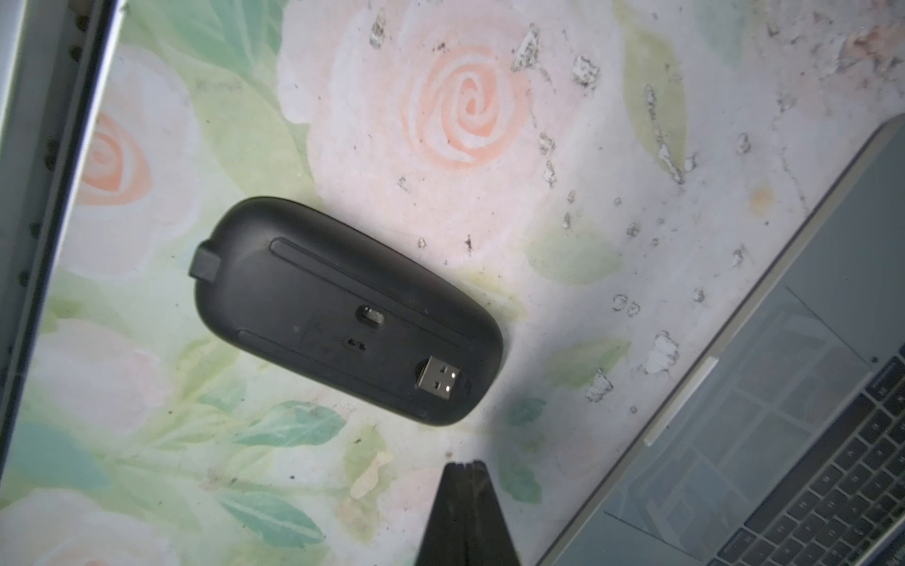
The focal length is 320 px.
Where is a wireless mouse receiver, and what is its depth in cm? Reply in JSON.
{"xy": [438, 377], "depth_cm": 12.9}
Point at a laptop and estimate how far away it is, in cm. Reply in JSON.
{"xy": [784, 440], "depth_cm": 17.5}
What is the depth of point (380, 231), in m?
0.13
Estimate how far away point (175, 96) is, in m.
0.11
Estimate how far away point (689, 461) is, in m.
0.17
